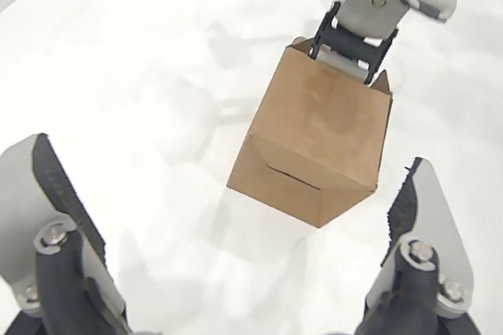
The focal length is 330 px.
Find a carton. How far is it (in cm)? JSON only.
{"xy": [317, 126], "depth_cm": 20.2}
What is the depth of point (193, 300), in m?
0.208
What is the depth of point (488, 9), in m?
0.491
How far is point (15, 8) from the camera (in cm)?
29.2
